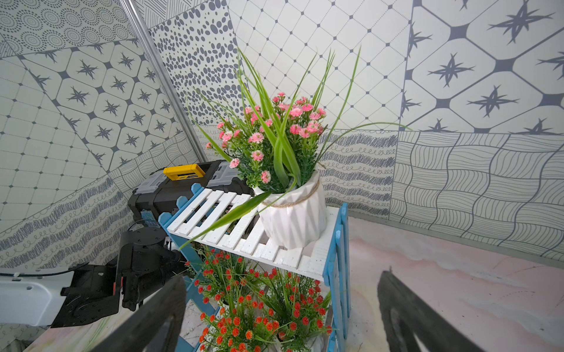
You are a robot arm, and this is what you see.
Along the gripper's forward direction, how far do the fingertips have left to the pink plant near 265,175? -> 9.3 cm
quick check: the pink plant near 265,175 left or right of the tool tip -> left
